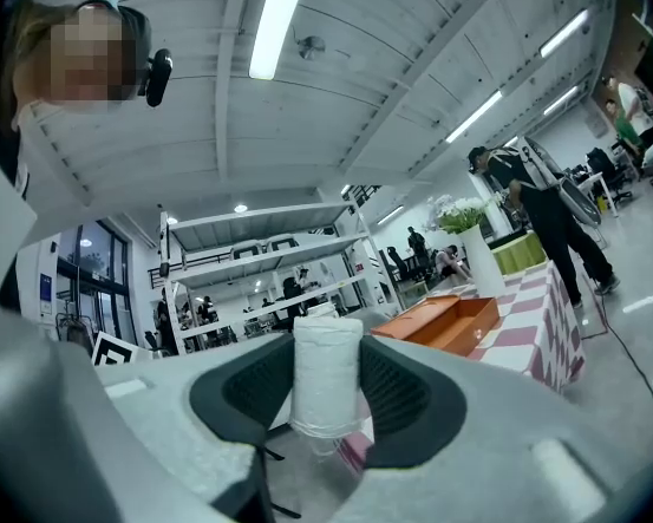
Quick one: depth of the seemingly paper-wrapped roll at (327, 384) (meters)? No need to be exact.
Answer:
0.1
In the actual world, the surface at (253, 95) is how far from the seemingly paper-wrapped roll at (327, 384) (meters)? No need to be exact.
Answer:
2.2
Camera-to-surface at (187, 145) range (meters)? No need to be exact.
Answer:
1.5
Distance of the surface at (446, 113) from the lens (meters)? No need to be exact.
Answer:
2.0
Camera distance of the surface at (359, 256) (meters)? No need to be exact.
Answer:
2.2
Are the camera and the surface at (253, 95) less than 3.1 metres apart? (Y/N)
Answer:
Y.
How far is the surface at (214, 165) from where the picture was taken (meters)? No need to be exact.
Answer:
1.9
